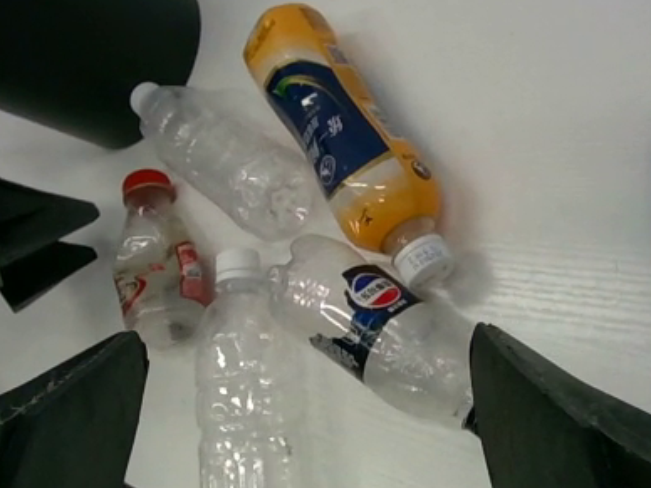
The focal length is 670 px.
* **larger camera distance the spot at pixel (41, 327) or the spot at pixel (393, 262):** spot at pixel (41, 327)
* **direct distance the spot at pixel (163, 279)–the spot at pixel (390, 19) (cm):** 23.8
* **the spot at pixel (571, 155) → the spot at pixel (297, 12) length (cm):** 19.5
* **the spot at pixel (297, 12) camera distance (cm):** 42.8
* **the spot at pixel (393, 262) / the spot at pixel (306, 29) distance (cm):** 16.5
